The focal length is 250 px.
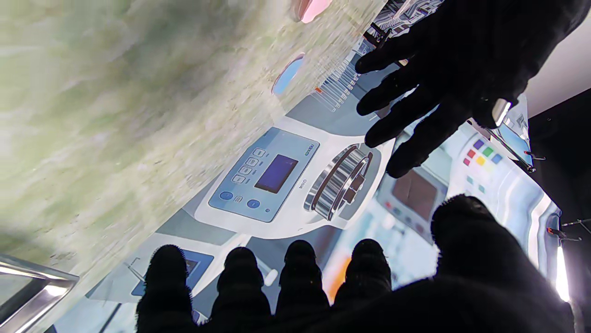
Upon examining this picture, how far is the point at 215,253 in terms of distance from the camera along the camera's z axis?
561 millimetres

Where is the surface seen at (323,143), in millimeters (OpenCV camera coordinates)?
(98, -79, 827)

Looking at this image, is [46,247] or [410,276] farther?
[410,276]

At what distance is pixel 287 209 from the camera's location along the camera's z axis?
0.669m

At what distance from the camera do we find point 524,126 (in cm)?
165.9

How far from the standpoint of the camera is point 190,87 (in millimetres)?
221

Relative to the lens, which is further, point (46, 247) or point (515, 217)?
point (515, 217)

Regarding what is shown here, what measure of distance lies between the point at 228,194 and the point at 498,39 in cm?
57.8

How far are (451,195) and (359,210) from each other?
44.1 centimetres

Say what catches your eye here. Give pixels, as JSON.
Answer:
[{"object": "blue disc", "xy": [287, 74]}]

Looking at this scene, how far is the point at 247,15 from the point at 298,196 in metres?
0.530

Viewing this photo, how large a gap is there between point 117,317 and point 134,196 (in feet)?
1.085

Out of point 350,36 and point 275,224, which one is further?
point 350,36

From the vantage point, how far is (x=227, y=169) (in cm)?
66.6

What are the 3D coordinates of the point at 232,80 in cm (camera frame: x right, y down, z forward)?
(-6.9, -9.7, 28.4)

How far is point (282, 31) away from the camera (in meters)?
0.296

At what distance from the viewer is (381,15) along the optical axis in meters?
1.422

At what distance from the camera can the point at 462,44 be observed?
0.610ft
